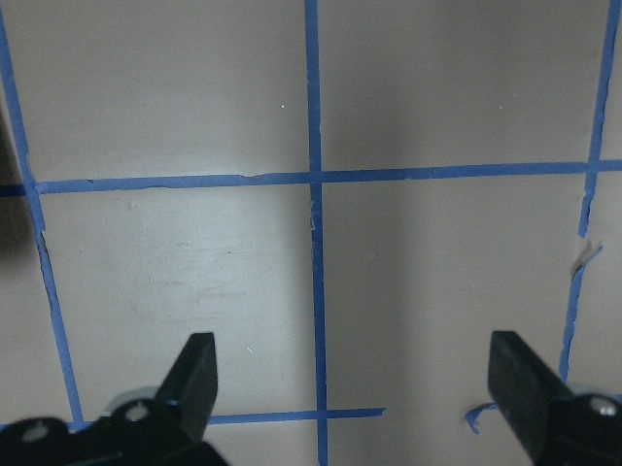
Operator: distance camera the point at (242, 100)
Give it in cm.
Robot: Close to 36.5 centimetres.
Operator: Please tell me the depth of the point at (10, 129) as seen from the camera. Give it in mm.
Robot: Maybe 364 millimetres.
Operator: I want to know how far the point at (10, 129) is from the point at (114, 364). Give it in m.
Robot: Estimated: 0.224 metres.
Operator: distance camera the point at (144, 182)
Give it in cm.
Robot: The point at (144, 182) sits about 38.0 centimetres away.
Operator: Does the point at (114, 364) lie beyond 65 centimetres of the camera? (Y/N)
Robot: N.
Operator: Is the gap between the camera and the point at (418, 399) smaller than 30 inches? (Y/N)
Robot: Y.
